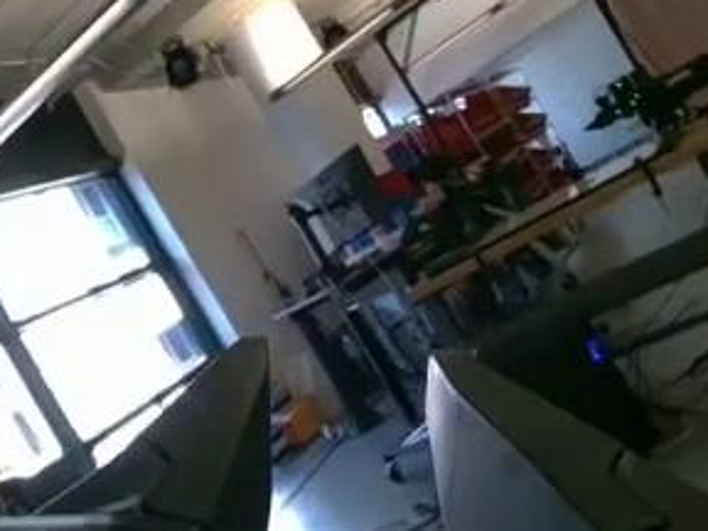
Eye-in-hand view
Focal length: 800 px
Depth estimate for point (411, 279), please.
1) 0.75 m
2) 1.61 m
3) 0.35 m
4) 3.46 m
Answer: 4
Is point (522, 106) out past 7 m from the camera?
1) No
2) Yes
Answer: 1
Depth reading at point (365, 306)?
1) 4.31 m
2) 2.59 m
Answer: 1
